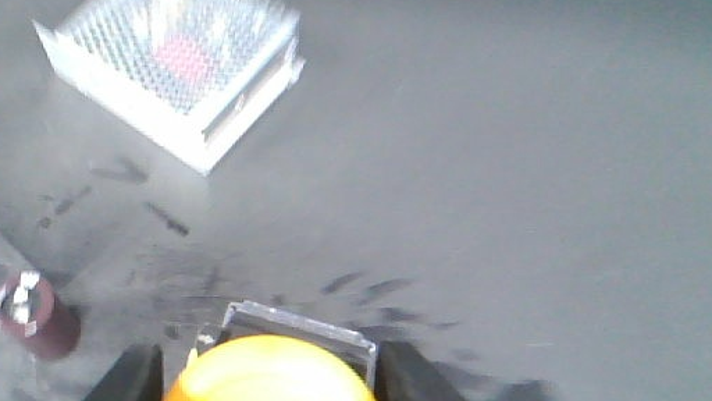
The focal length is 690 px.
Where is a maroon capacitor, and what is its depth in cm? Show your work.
Position in the image: (27, 312)
Opposite edges: (16, 337), (57, 297)
Span in pixels = sqrt((57 - 16)^2 + (337 - 297)^2) = 57 px
Real span ≈ 2.5 cm
Depth = focal length * real span / span in pixels = 690 * 2.5 / 57 = 30.3 cm
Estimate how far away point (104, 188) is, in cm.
40.9
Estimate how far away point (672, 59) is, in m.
0.462
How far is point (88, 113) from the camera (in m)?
0.435
